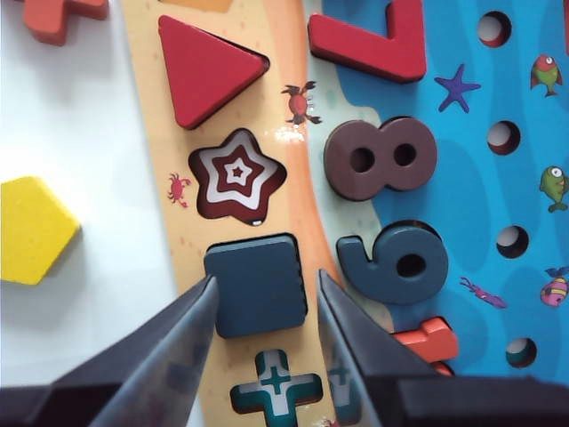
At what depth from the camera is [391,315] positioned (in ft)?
0.50

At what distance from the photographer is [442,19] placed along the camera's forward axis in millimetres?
139

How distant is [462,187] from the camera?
147mm

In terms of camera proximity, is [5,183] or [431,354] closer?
[5,183]

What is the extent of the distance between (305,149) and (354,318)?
0.07 meters

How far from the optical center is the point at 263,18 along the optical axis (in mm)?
137

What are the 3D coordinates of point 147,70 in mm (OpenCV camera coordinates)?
(-48, -48, 138)

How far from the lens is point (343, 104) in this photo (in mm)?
141

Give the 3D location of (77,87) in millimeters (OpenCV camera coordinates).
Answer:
(-72, -42, 138)

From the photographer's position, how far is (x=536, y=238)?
0.15 metres

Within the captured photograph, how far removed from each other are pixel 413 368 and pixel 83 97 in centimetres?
13.2

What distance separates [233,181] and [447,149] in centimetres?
7.8

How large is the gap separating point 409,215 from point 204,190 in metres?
0.07

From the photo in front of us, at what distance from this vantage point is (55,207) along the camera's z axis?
0.13 metres

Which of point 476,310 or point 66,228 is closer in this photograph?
point 66,228

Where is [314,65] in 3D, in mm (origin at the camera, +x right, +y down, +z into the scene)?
(8, -50, 139)

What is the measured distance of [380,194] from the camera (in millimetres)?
146

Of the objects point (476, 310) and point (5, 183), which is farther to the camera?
point (476, 310)

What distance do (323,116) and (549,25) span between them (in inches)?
3.39

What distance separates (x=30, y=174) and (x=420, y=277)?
0.14 metres

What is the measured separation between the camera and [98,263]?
0.14 metres
